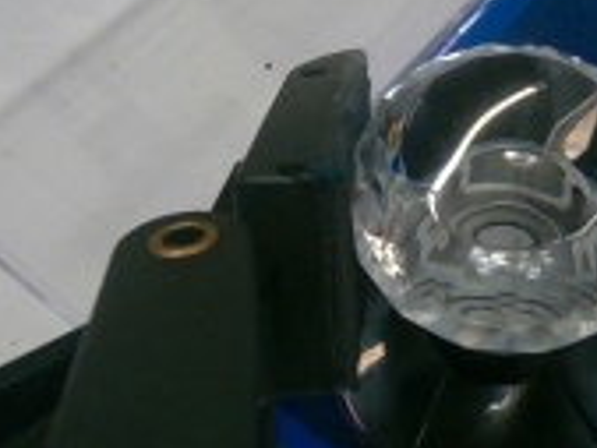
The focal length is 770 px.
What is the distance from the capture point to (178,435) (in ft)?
0.193

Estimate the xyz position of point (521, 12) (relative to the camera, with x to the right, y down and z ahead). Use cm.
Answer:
(4.9, -4.7, 16.2)

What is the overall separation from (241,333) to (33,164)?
126mm

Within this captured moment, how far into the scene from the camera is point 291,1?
193mm

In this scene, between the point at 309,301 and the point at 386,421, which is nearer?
the point at 309,301

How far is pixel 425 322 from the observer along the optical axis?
0.090 m

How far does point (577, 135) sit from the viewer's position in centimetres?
9.1

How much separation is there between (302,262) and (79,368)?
0.026m

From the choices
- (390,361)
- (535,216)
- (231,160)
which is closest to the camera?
(535,216)

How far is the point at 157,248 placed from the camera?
81 millimetres

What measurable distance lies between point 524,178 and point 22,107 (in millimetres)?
133

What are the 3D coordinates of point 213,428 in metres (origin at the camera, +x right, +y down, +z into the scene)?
(-0.006, 0.015, 0.059)

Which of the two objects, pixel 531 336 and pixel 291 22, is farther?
pixel 291 22

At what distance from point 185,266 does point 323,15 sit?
0.126 metres

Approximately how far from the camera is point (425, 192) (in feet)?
0.307

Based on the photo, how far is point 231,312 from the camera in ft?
0.232

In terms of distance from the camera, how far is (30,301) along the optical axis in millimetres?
166

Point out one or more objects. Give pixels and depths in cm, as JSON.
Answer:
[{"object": "stamp", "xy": [506, 400], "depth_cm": 11.5}]
